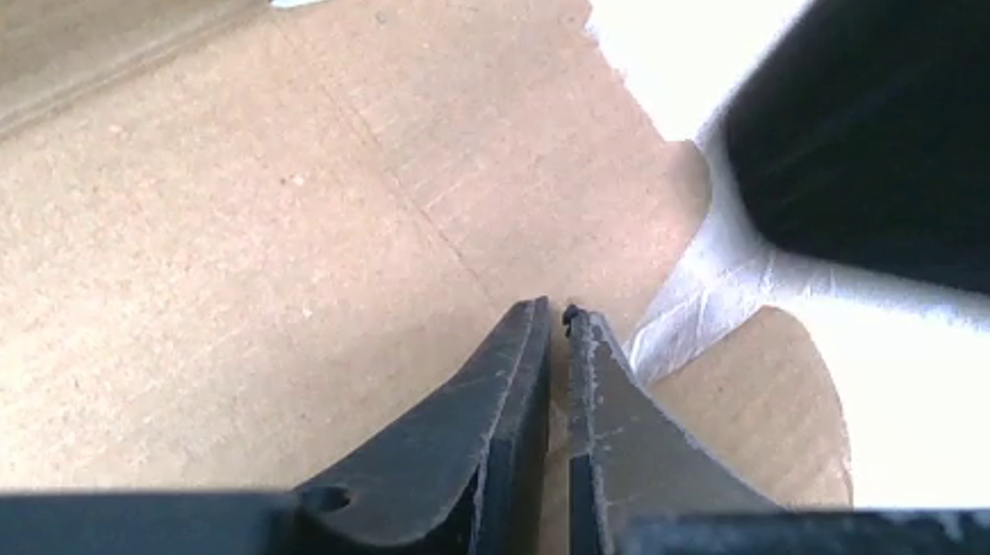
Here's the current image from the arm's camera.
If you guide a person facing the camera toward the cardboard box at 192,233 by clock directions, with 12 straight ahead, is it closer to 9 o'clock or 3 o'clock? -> 3 o'clock
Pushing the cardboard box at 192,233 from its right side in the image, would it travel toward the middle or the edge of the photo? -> the edge
